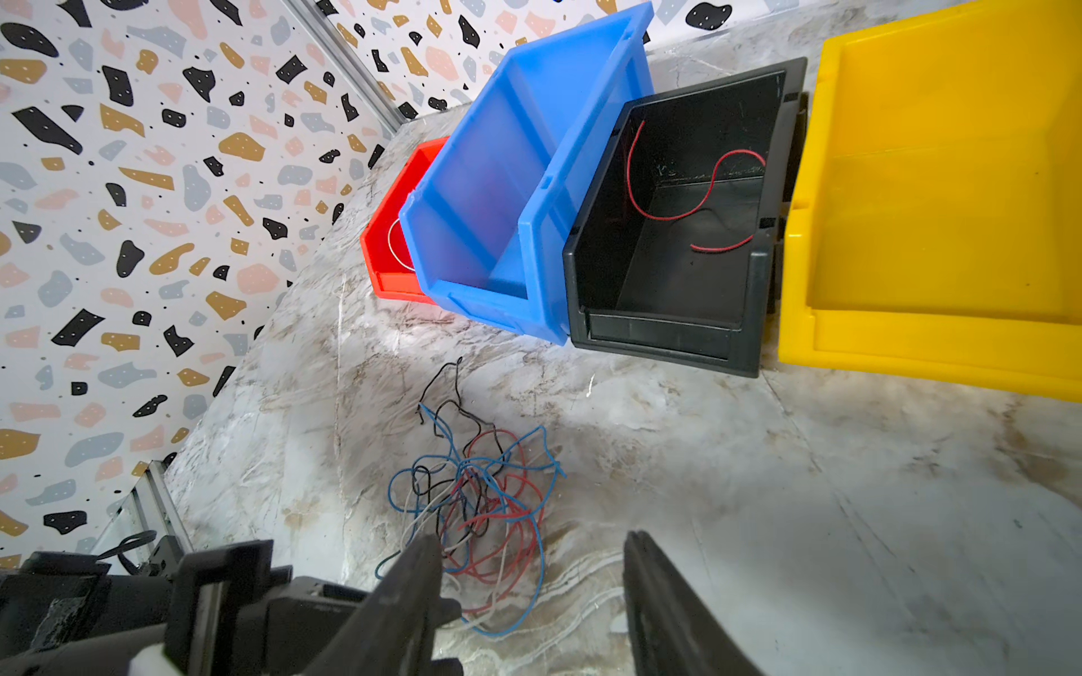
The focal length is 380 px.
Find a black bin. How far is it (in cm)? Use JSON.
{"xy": [663, 301], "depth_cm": 28.9}
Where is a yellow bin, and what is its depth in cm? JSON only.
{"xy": [933, 285], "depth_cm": 21.0}
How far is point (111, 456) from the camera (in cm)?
57.8
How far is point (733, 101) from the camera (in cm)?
26.0
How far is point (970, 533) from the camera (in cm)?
16.4
